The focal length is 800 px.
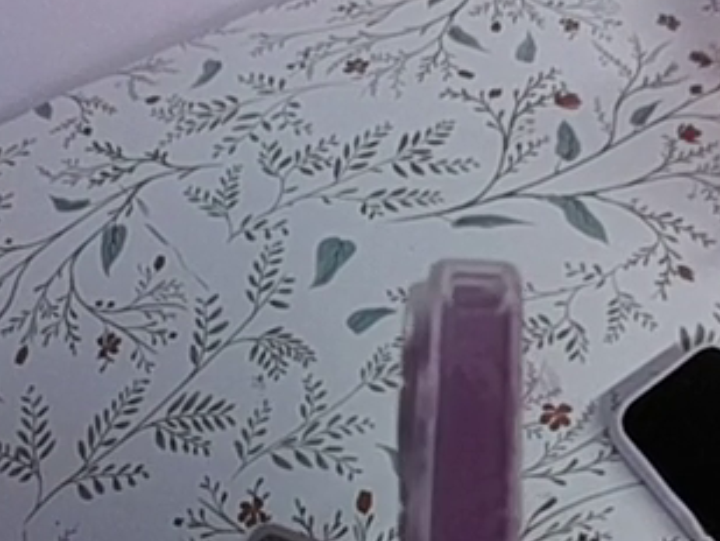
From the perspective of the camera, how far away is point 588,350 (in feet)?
1.170

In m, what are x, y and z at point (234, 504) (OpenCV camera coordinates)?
(-0.055, 0.098, 0.326)

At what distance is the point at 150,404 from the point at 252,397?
0.160ft

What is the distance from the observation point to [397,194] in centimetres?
41.5

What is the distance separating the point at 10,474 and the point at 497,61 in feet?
1.167

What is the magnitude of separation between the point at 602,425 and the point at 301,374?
0.451 ft

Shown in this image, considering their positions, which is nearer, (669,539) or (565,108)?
(669,539)

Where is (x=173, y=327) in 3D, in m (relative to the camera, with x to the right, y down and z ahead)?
(-0.090, 0.026, 0.378)

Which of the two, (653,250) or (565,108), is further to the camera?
(565,108)

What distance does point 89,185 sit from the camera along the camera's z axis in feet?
1.427

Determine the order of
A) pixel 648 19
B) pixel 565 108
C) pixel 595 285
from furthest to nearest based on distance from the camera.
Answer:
1. pixel 648 19
2. pixel 565 108
3. pixel 595 285

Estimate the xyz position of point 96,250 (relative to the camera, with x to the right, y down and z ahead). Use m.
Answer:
(-0.140, -0.012, 0.409)

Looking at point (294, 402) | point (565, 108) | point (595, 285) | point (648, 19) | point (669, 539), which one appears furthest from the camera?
point (648, 19)

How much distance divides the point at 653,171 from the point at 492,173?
90mm

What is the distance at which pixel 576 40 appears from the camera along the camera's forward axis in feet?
1.580

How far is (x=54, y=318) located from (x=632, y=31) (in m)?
0.390

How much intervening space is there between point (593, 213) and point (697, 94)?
0.127 metres

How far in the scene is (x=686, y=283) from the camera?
375 mm

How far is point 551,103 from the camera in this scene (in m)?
0.449

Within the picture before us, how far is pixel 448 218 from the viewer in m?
0.405

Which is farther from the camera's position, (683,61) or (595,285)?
(683,61)

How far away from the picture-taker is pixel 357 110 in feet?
1.487

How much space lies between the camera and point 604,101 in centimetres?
44.8
